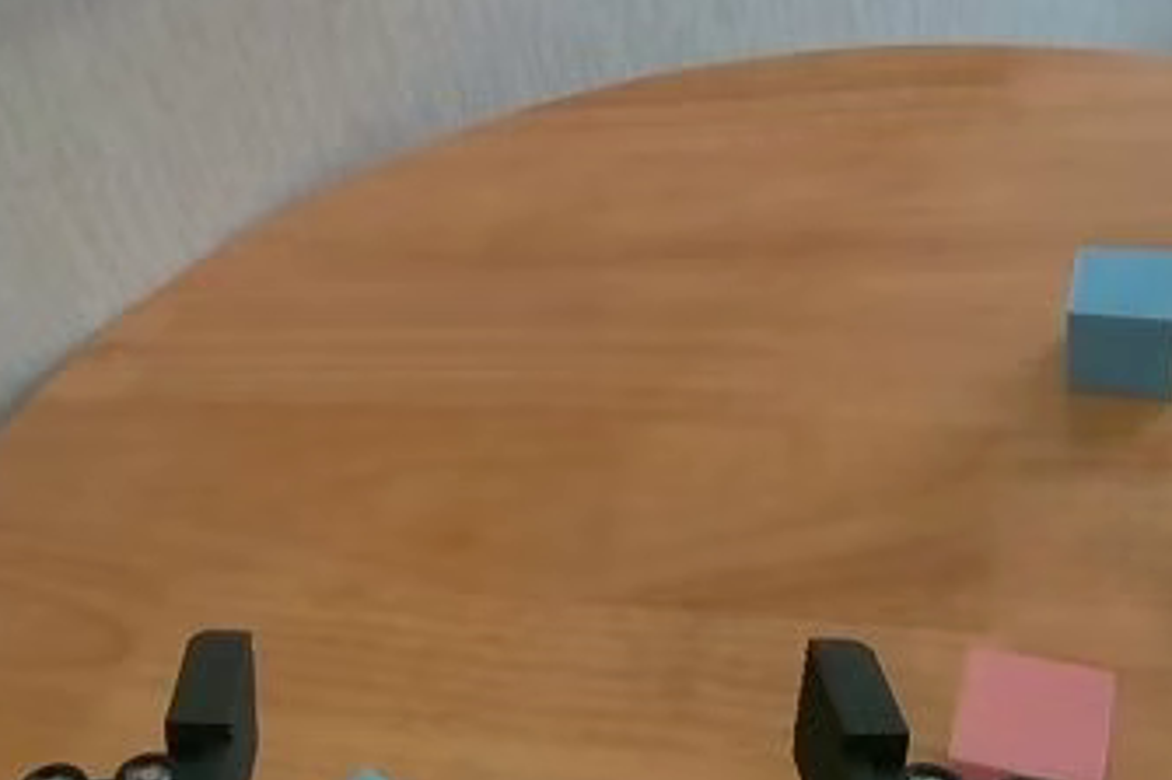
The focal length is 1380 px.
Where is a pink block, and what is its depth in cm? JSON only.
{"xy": [1030, 715], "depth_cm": 28.9}
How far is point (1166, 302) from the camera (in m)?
0.376
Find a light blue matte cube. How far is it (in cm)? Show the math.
Position in the image: (1124, 313)
Edges: (1119, 392), (1133, 249)
Span in the image = sqrt((1133 - 1119)^2 + (392 - 249)^2) = 144 px
True span: about 4.1 cm
Depth = focal length * true span / span in the image = 1380 * 4.1 / 144 = 39.3 cm
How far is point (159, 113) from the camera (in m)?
0.541
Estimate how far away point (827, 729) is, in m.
0.162
